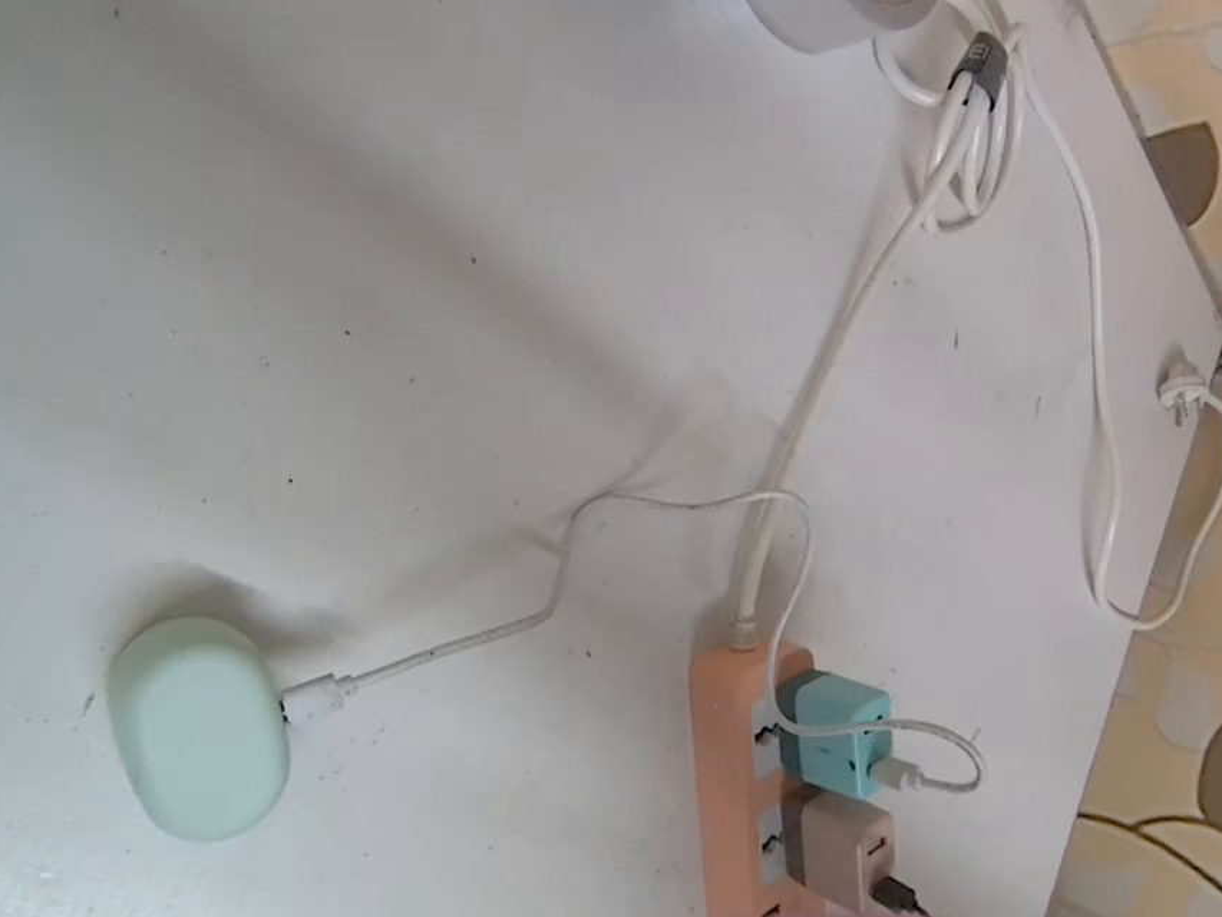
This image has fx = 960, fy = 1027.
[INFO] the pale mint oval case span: 0.060 m
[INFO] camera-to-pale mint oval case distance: 0.265 m
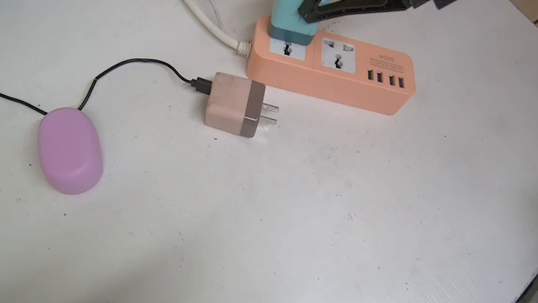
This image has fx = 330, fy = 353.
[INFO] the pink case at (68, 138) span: 0.059 m
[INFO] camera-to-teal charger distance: 0.288 m
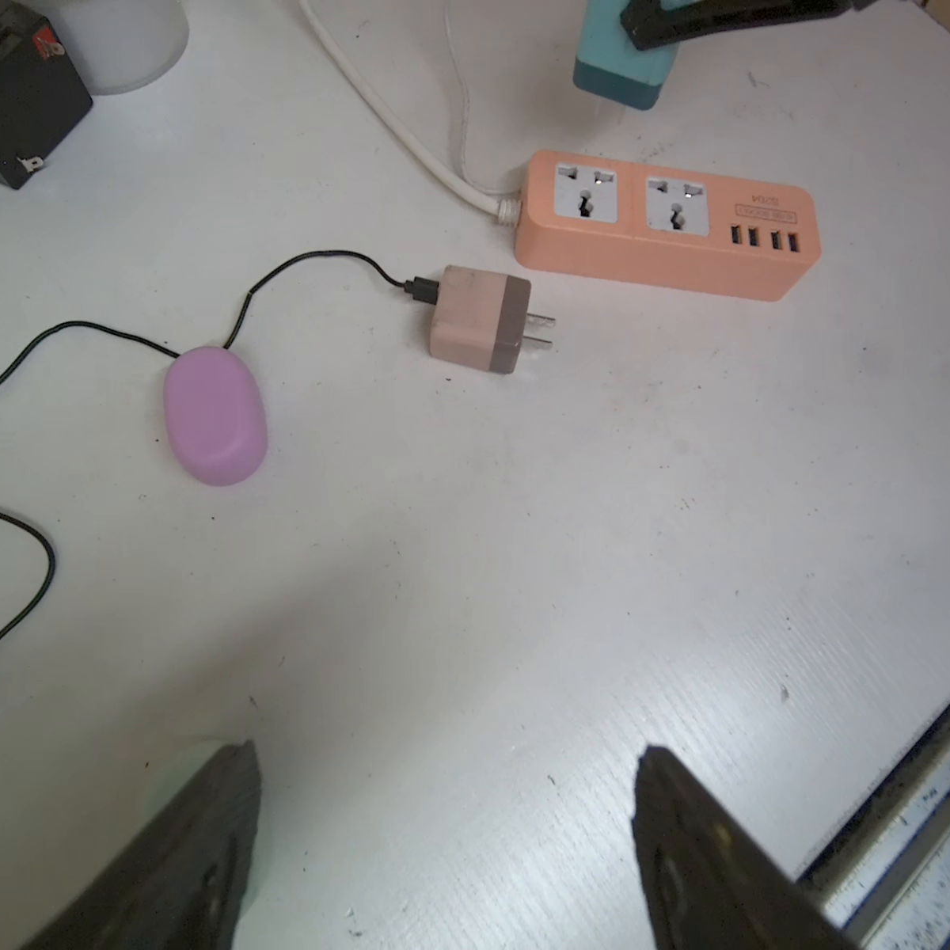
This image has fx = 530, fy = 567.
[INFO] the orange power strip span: 0.157 m
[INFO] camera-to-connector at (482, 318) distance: 0.257 m
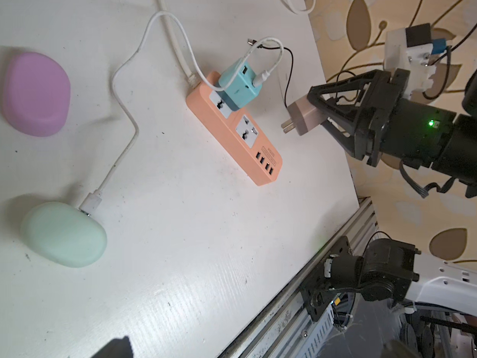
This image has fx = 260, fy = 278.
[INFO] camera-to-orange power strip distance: 0.336 m
